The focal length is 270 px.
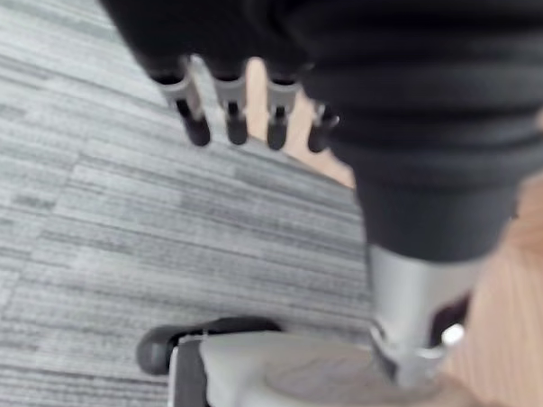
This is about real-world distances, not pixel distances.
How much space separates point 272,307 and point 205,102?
0.379 meters

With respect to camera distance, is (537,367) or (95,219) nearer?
(95,219)

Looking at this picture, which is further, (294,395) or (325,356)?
(325,356)

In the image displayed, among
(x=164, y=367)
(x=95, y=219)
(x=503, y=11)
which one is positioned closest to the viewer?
(x=503, y=11)

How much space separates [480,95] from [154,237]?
41.1 centimetres

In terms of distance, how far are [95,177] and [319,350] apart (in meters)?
0.402

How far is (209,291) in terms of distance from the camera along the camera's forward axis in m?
0.388

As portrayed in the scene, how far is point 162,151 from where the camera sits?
445mm

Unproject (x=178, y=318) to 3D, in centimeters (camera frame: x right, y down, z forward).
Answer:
(-12.4, 15.3, 36.4)

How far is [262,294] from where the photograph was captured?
410 millimetres

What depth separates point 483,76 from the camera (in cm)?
3.6

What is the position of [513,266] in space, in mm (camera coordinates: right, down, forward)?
(447, 115, 497)

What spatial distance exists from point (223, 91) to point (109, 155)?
1.239 feet

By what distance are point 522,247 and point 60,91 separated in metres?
0.852

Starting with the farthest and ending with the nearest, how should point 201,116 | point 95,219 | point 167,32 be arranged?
point 95,219
point 201,116
point 167,32

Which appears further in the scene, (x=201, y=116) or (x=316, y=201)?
(x=316, y=201)

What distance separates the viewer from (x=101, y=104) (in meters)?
0.443

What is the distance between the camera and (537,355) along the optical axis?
441 millimetres

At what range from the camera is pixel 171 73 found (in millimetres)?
94

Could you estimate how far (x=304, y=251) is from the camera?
457 millimetres

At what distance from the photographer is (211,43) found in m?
0.065

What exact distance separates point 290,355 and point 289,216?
13.85 inches

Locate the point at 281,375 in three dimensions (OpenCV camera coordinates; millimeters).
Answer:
(4, 63, 99)
